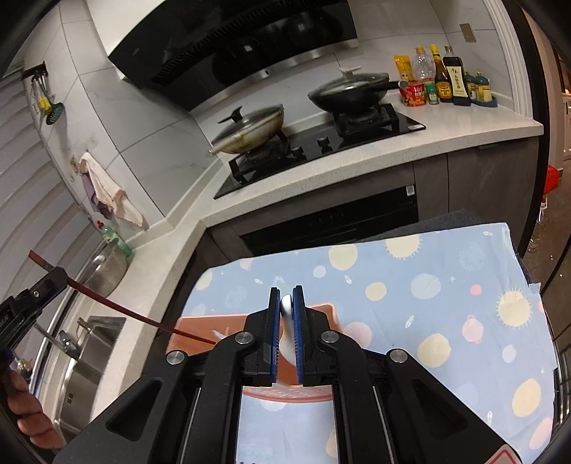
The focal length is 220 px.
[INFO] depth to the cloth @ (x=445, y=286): 26.4 cm
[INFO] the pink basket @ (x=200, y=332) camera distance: 23.6 cm
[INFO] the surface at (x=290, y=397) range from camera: 22.6 cm
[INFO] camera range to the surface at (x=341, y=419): 4.1 cm
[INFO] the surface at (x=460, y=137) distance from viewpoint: 41.8 cm
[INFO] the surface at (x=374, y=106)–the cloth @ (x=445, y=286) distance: 69.3 cm
